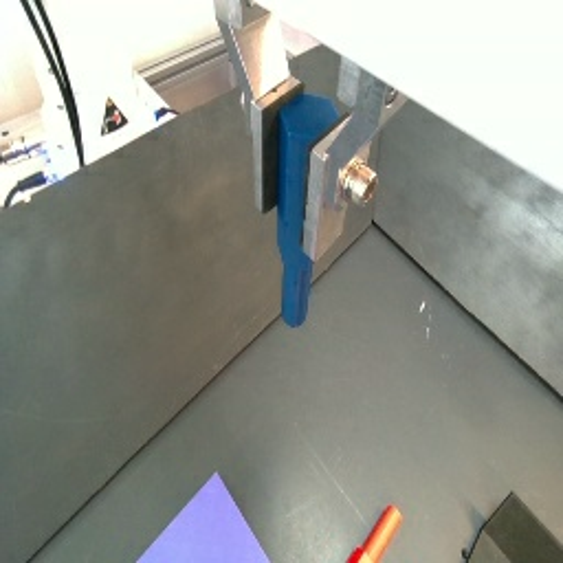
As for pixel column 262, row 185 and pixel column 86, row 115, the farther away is pixel column 86, row 115.
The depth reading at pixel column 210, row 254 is 38.1 cm.
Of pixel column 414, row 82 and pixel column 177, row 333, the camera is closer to pixel column 414, row 82.
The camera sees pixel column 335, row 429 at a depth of 38.0 cm.
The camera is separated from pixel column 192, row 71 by 78.7 cm.
